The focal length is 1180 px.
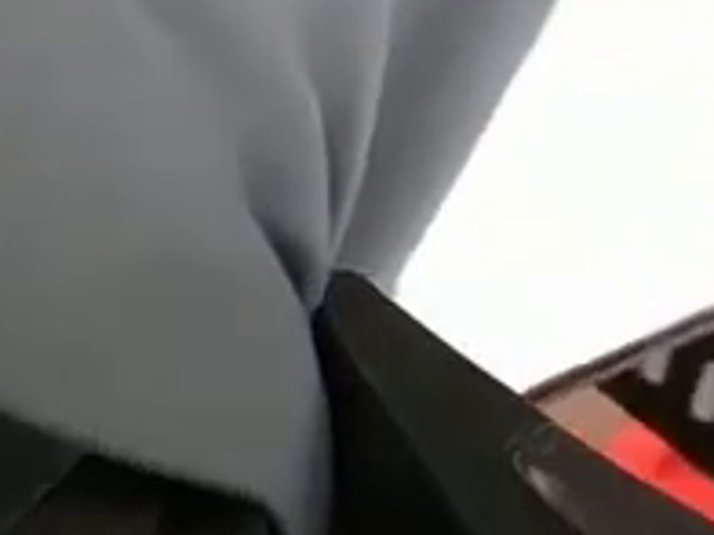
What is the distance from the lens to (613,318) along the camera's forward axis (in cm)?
56.4

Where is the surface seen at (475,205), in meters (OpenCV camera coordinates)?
(0.041, -0.024, 0.442)

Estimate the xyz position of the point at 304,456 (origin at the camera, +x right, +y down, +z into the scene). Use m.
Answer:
(-0.004, 0.013, 0.084)

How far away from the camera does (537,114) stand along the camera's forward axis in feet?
1.433

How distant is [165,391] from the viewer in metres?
0.079

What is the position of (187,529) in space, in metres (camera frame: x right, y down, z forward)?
(-0.009, 0.014, 0.063)

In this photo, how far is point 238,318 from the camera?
0.091 m

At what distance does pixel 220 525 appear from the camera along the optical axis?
0.064 meters

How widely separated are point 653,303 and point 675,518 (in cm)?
52.7

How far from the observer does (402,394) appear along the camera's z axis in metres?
0.082

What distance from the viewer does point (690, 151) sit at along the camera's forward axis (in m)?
0.522

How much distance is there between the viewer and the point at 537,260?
0.493 m

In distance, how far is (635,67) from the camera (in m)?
0.460
